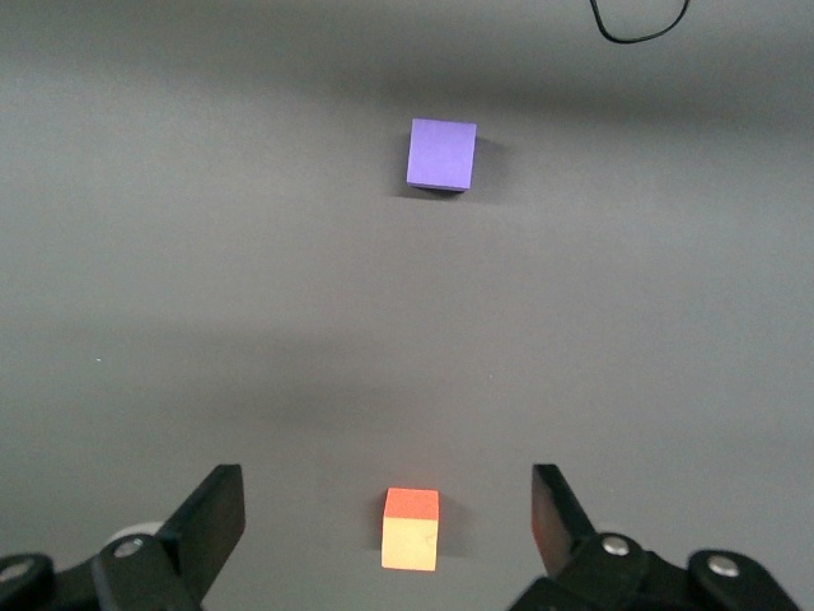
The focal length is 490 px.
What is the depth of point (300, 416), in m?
0.582
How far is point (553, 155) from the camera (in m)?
0.520
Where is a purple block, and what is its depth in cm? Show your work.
Position in the image: (441, 145)
Edge pixels: (437, 189), (445, 121)
Apparent size = √((445 - 437)² + (189 - 121)²) = 68 px
Real size ≈ 6.2 cm
Depth = focal length × real size / apparent size = 490 × 6.2 / 68 = 44.7 cm
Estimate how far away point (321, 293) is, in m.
0.556
